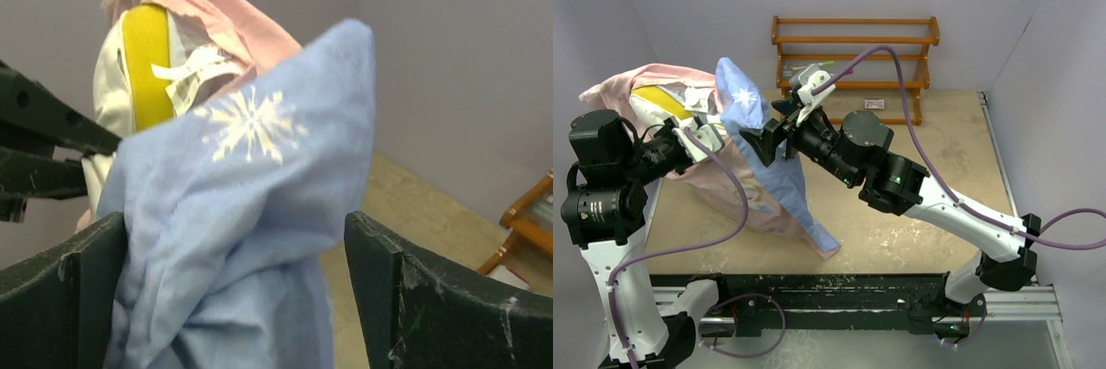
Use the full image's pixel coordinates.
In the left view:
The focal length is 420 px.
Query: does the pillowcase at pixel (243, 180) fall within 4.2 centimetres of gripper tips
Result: Yes
